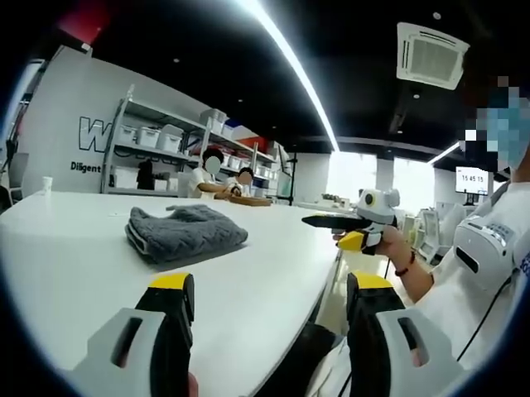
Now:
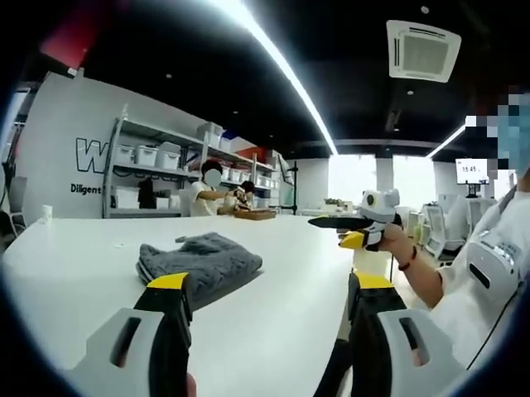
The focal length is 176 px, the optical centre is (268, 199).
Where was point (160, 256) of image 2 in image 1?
[149, 219]
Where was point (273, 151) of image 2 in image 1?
[275, 142]
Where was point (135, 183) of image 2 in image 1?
[135, 164]
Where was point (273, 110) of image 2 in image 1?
[278, 101]
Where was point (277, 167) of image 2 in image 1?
[278, 158]
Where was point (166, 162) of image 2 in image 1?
[167, 145]
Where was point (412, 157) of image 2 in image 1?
[414, 161]
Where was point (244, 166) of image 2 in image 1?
[245, 155]
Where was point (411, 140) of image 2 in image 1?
[413, 144]
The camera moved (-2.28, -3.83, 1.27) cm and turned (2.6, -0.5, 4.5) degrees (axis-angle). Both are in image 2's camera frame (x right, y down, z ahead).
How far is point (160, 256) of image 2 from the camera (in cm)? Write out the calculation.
Same point in image 1: (149, 219)
Lens distortion: too large to triangulate
Estimated depth ~ 28.0 cm
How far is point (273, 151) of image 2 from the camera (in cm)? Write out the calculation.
Same point in image 1: (275, 142)
Lens distortion: small
Without the rotation = (275, 142) rotated by (-2.6, 0.5, -4.5) degrees = (272, 150)
Parallax in x = 272 - 273 = -1 px, too small to triangulate
Estimated depth ~ 501.2 cm
